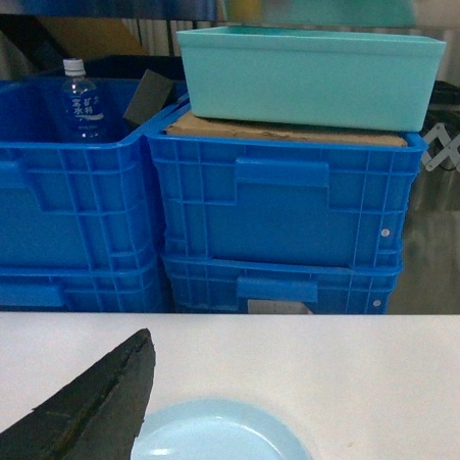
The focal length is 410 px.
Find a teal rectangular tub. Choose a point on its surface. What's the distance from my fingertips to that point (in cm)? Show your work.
Where the fingertips would meet: at (323, 347), depth: about 10.1 cm
Teal rectangular tub: at (306, 77), depth: about 47.8 cm
Forward = object depth - fingertip depth = 47.8 - 10.1 = 37.7 cm
Right of the fingertips: about 1.3 cm
Down from the fingertips: about -23.3 cm
Straight-line distance = sqrt(forward^2 + right^2 + down^2) = sqrt(37.7^2 + 1.3^2 + (-23.3)^2) = 44.3 cm
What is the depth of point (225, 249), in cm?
51.5
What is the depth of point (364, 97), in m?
0.485
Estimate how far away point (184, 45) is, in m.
0.484
